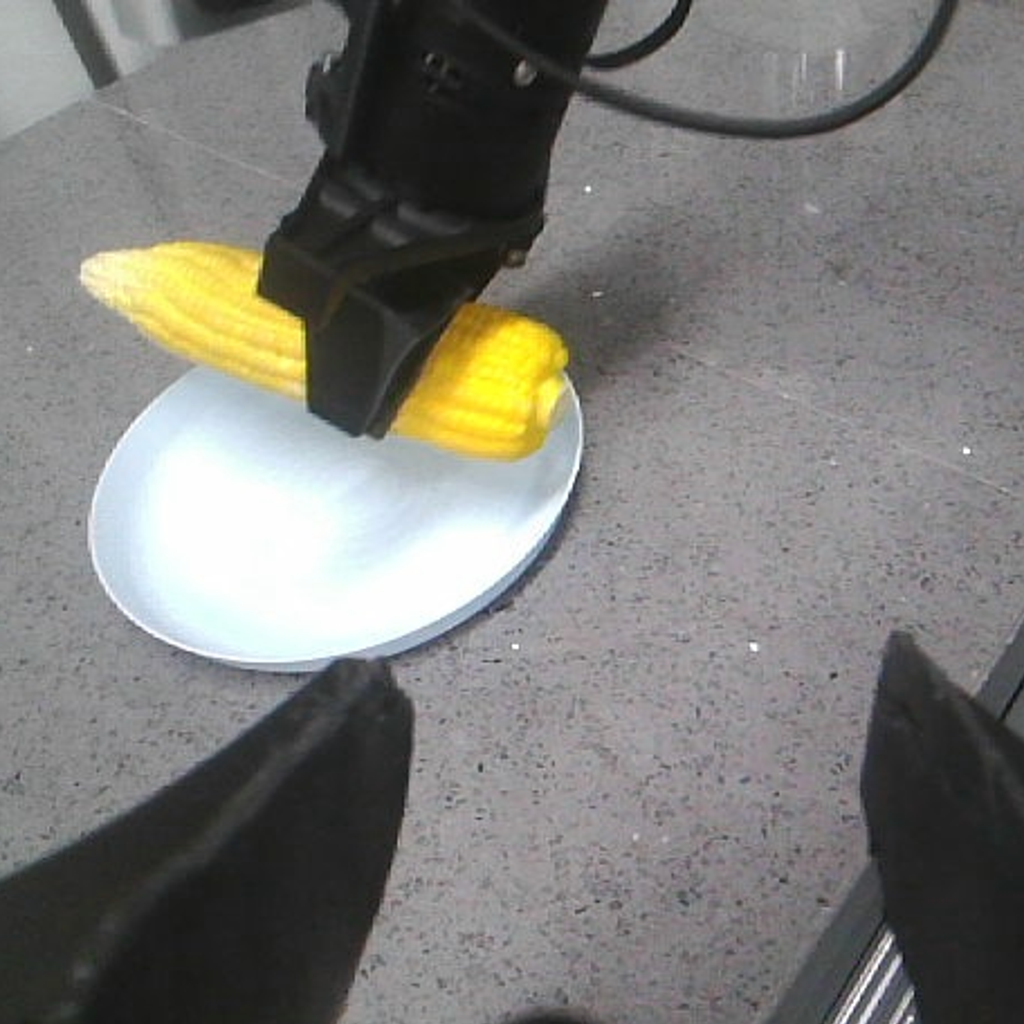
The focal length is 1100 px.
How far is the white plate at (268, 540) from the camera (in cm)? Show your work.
Real span ≈ 17.0 cm
Edge pixels: (93, 513), (548, 533)
Apparent span = √((548 - 93)² + (533 - 513)²) = 455 px
Distance from the camera = focal length · real span / apparent span = 1100 · 17.0 / 455 = 41.1 cm
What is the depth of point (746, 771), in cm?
33.5
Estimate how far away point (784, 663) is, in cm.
35.9
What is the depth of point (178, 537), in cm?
41.9
